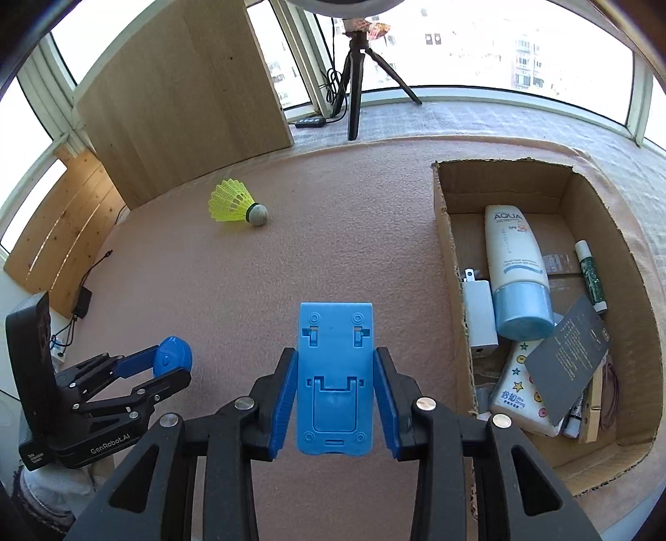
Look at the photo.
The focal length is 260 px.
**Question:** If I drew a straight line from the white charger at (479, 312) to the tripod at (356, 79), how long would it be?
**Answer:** 383 millimeters

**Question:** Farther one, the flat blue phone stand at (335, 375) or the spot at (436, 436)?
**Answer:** the flat blue phone stand at (335, 375)

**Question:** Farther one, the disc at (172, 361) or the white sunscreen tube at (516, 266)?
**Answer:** the disc

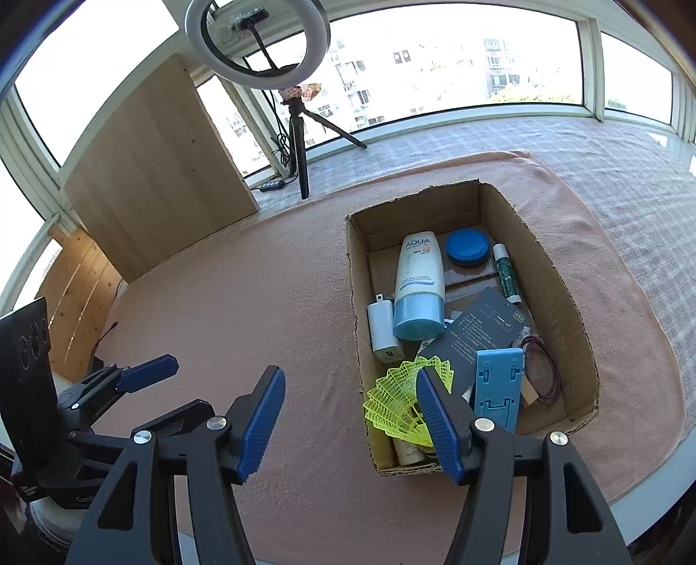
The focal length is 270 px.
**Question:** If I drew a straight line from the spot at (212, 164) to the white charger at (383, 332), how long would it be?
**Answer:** 473 millimeters

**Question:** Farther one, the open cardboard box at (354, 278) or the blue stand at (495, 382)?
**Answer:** the open cardboard box

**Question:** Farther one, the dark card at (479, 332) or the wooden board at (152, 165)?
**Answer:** the wooden board

